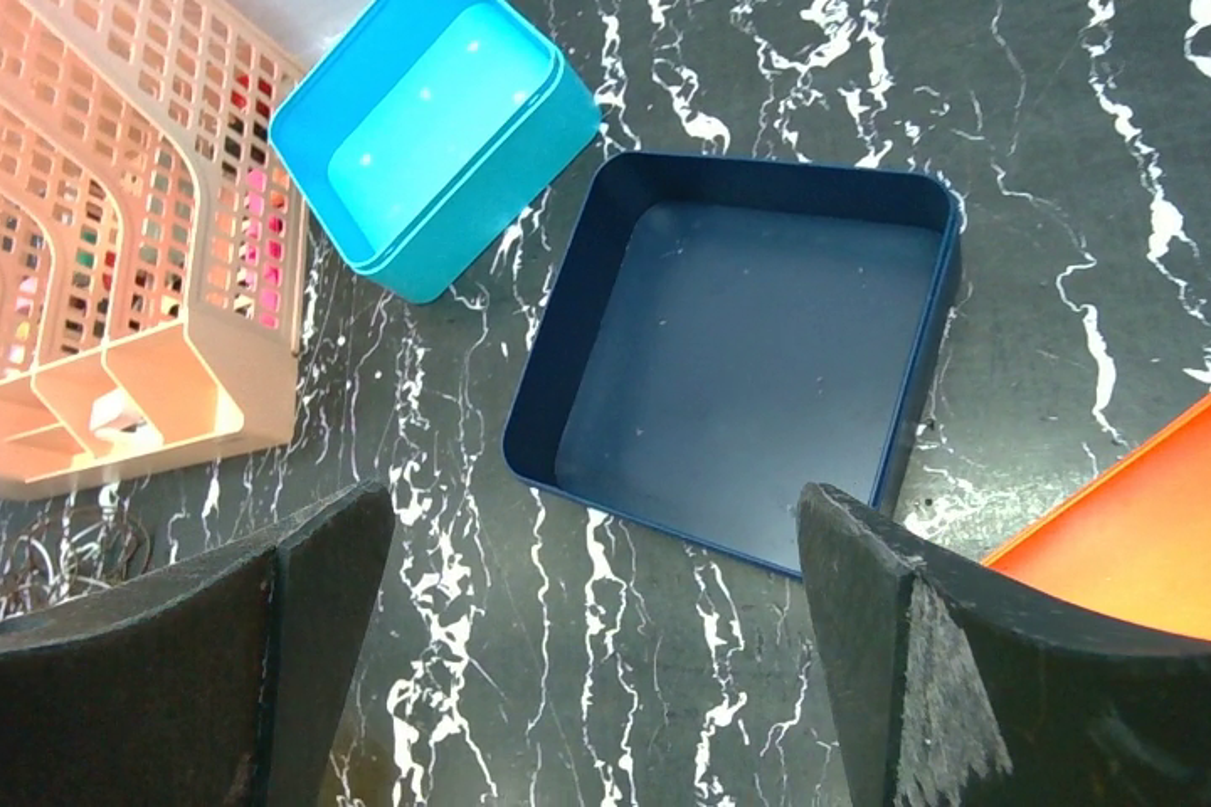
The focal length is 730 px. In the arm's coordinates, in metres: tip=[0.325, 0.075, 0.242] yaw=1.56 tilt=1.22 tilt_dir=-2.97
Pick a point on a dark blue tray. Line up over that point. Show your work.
Dark blue tray: pixel (727, 379)
Where the gripper would land: (816, 576)
Gap right in the image ~ -0.038 m
Gap up in the image ~ 0.104 m
Image right, in the arm's axes = (cos(yaw), sin(yaw)) = (cos(1.56), sin(1.56)) = (0.011, 1.000)
Image up, in the arm's axes = (-sin(yaw), cos(yaw)) = (-1.000, 0.011)
Move = gap right * image right + gap up * image up = -0.038 * (0.011, 1.000) + 0.104 * (-1.000, 0.011) = (-0.104, -0.037) m
New position = tip + move = (0.325, 0.075) + (-0.104, -0.037) = (0.221, 0.038) m
Length of the move = sqrt((-0.104)**2 + (-0.037)**2) = 0.110 m
Lined up already (within 0.02 m)? 0.110 >= 0.02, so no
